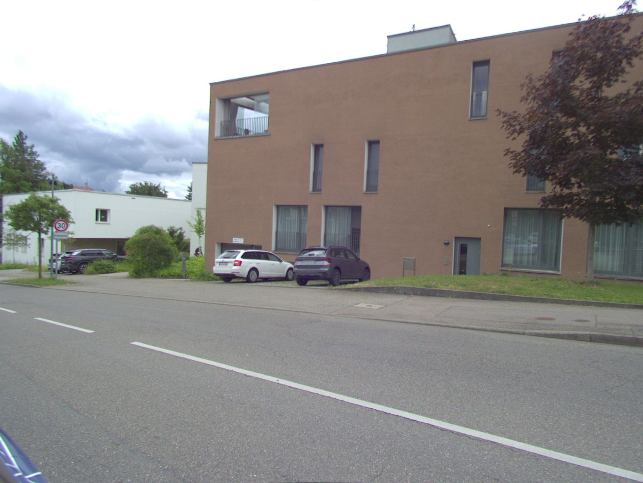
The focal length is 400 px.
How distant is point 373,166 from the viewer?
2053cm

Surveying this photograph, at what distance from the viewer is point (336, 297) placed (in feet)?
44.1

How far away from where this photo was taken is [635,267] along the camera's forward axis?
51.3 ft

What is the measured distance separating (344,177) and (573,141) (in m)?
10.8

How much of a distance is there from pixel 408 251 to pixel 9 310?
50.9 feet

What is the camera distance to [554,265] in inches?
671

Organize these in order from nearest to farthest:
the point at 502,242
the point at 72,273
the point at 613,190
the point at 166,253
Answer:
the point at 613,190 → the point at 502,242 → the point at 166,253 → the point at 72,273

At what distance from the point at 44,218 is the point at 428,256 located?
18642 millimetres

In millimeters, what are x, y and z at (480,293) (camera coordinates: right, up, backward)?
(4437, -1394, -11192)

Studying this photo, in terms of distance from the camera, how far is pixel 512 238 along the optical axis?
17.7 meters

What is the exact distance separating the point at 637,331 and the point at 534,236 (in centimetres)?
1099

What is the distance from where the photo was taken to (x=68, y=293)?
60.2 ft

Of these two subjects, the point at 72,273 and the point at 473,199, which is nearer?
the point at 473,199

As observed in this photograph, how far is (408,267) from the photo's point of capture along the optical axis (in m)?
17.4

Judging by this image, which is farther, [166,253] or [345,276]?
[166,253]

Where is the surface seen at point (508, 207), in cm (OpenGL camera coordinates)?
(802, 142, -1727)

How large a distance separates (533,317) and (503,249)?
9.07 metres

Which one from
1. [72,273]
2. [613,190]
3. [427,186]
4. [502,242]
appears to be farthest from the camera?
[72,273]

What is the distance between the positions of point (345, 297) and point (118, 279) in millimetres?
19216

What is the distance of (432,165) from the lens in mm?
18654

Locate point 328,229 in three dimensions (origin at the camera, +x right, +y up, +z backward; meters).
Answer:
(0.41, 0.63, -21.74)

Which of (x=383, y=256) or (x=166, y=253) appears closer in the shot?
(x=383, y=256)

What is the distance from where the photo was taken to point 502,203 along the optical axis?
17.3 metres
